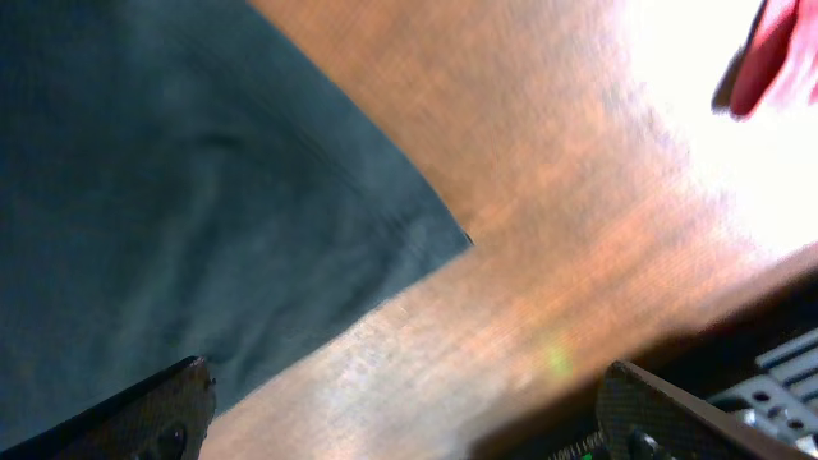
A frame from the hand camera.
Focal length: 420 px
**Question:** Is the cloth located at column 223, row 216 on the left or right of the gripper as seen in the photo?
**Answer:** left

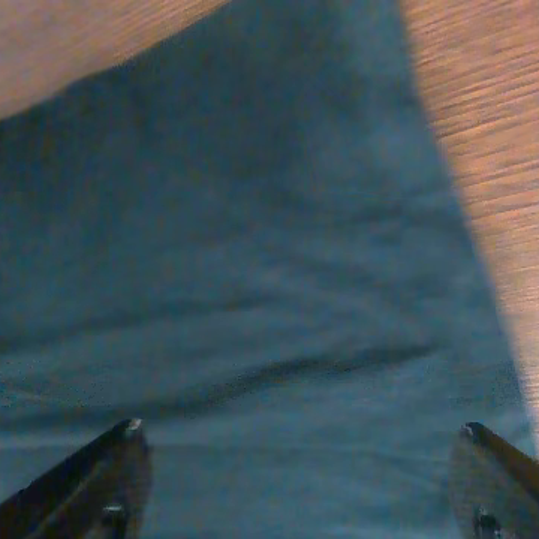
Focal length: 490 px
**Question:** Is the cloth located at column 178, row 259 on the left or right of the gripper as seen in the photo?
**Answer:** left

